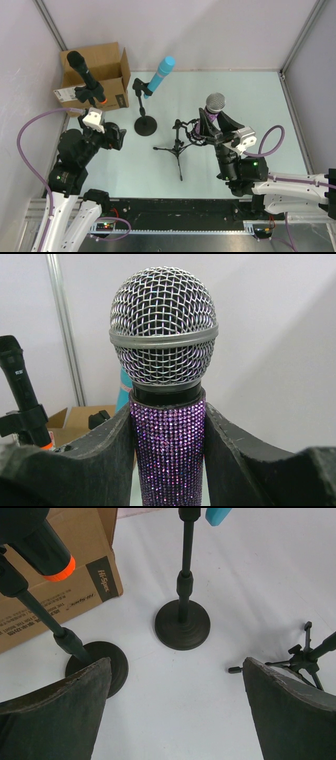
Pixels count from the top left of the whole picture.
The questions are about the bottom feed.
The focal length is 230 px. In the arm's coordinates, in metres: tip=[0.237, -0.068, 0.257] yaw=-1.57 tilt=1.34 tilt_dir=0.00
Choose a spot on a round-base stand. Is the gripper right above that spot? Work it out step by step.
Round-base stand: at (118, 665)
Spot straight below the gripper: (178, 715)
Offset right in the image ≈ -0.104 m
Offset up in the image ≈ 0.080 m
Image right, in the arm's axes = (cos(yaw), sin(yaw)) = (cos(-1.57), sin(-1.57)) = (0.001, -1.000)
Image up, in the arm's axes = (-sin(yaw), cos(yaw)) = (1.000, 0.001)
Move = offset right × image right + offset up × image up = -0.104 × (0.001, -1.000) + 0.080 × (1.000, 0.001) = (0.080, 0.104) m
Target = tip + move = (0.237, -0.068) + (0.080, 0.104) = (0.317, 0.036) m
Length of the move = √(0.080² + 0.104²) = 0.131 m
Lined up (within 0.02 m)? 0.131 ≥ 0.02, so no
